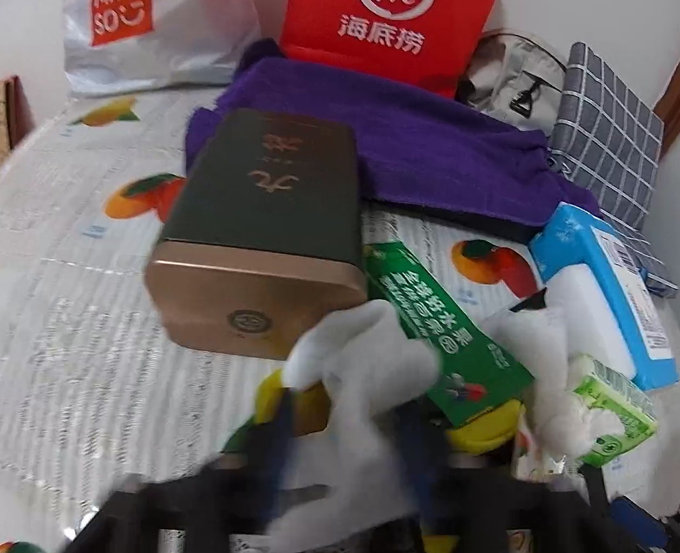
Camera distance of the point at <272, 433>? Roughly 8.4 centimetres.
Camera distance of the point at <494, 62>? Roughly 35.2 centimetres.
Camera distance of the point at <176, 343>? Roughly 13.9 centimetres.
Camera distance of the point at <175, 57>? Roughly 26.2 centimetres.
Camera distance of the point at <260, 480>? Roughly 6.8 centimetres.
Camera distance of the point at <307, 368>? Roughly 11.0 centimetres.
